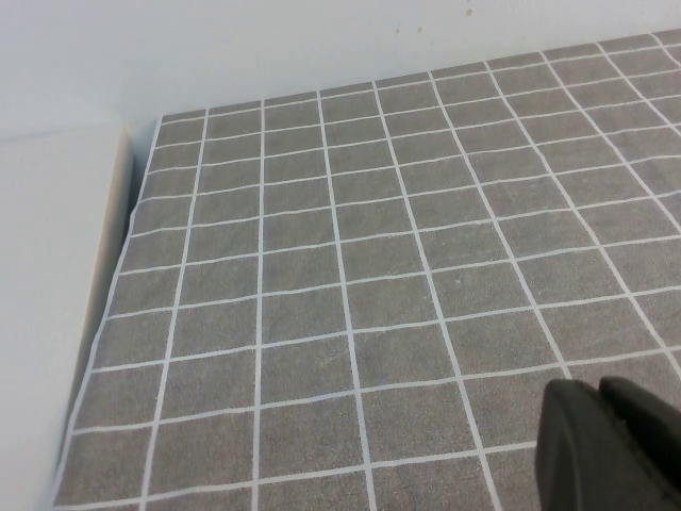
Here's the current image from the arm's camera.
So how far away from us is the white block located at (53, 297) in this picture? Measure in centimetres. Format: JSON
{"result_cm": 39.3}
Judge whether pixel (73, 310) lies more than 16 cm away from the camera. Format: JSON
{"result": true}
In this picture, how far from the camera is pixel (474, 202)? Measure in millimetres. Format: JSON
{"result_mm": 421}
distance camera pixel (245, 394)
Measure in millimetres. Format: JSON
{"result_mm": 319}
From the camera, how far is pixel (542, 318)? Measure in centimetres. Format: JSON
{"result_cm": 33.6}
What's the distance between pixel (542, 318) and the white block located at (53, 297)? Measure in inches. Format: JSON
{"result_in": 11.2}
